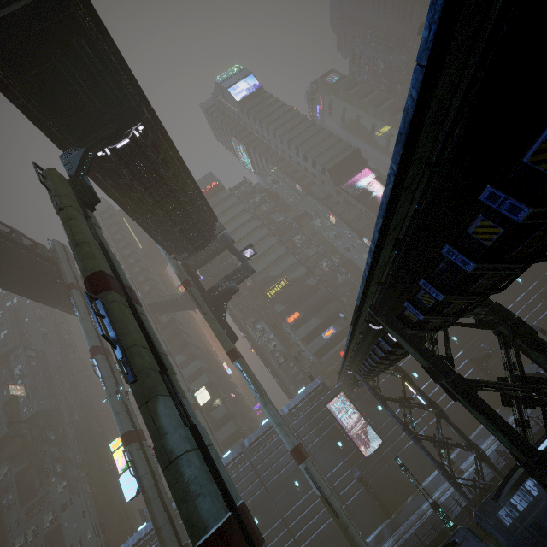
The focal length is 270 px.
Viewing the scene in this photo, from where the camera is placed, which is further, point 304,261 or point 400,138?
point 304,261

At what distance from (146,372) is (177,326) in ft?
156

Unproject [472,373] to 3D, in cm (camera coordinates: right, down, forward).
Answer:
(2240, 1132, 3083)

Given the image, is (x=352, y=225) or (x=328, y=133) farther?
(x=328, y=133)

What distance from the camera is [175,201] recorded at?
816 inches

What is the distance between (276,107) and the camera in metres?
71.7

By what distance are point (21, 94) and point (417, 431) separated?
41.1m

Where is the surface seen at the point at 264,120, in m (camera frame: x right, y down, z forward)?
(-2.31, -39.29, 70.44)

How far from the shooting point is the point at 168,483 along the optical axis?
6.93 meters

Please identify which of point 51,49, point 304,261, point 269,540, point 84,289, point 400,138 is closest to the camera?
point 400,138

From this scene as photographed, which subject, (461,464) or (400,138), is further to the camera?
(461,464)

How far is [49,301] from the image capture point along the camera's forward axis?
3534 centimetres

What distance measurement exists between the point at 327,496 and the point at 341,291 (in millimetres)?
34020

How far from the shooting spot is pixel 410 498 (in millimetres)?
26781

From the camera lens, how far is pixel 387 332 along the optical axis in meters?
9.59

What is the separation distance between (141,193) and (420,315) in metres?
18.6

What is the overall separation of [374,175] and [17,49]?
64.1 metres

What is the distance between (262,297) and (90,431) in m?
44.7

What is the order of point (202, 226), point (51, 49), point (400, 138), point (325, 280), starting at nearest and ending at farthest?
1. point (400, 138)
2. point (51, 49)
3. point (202, 226)
4. point (325, 280)

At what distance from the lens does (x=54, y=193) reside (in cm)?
1252

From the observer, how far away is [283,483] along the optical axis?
29.7 meters

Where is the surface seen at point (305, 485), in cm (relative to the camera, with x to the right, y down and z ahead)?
(343, 2266, 2930)

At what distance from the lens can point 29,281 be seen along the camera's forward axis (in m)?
31.9
